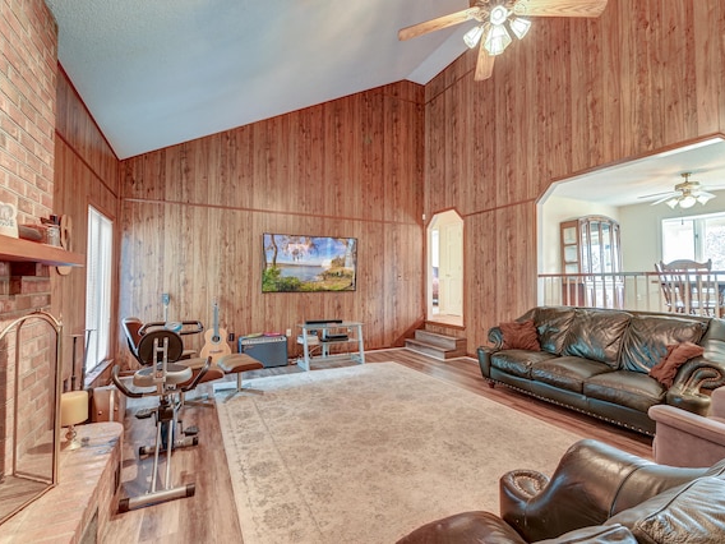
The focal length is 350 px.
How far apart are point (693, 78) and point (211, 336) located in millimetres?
6271

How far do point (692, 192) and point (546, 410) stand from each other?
468 centimetres

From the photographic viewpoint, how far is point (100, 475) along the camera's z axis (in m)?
1.75

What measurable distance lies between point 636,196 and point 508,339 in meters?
5.04

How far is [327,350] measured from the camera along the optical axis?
571cm

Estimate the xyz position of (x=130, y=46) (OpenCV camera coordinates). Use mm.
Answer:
(-1553, -1514, 2402)

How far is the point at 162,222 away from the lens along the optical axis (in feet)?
16.3

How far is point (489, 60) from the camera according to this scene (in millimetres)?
3409

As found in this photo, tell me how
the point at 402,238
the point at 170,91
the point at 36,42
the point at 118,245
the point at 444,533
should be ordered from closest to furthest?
the point at 444,533
the point at 36,42
the point at 170,91
the point at 118,245
the point at 402,238

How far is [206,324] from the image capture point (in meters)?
5.14

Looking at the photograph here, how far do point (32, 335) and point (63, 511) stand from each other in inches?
37.9

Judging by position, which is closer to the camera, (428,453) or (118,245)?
(428,453)

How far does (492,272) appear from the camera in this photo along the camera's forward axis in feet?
18.5

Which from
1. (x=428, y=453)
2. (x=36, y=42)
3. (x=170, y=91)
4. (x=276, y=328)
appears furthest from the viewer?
(x=276, y=328)

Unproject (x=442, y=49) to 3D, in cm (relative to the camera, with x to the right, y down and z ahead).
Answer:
(138, -383, 600)

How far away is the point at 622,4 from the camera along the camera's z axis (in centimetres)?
399

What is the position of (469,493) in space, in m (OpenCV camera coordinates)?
(0.64, 1.33, 2.10)

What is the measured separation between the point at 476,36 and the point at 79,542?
13.3 feet

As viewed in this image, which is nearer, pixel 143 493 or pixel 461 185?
pixel 143 493

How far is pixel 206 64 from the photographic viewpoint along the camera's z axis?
3.02 metres

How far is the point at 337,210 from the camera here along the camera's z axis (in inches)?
243

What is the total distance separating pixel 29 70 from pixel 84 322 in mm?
2091
